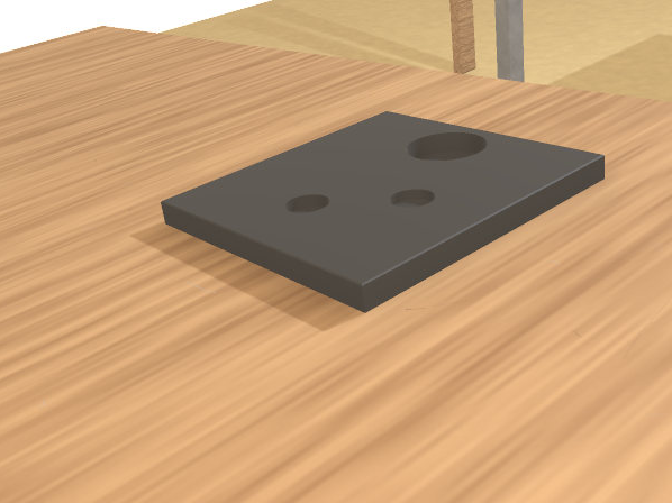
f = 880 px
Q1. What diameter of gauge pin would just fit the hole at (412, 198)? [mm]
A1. 16 millimeters

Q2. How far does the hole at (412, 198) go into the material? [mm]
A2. 4 millimeters

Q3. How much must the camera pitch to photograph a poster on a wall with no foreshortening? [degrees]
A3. 26 degrees

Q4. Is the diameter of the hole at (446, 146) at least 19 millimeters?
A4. yep

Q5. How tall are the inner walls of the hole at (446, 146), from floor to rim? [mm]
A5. 8 millimeters

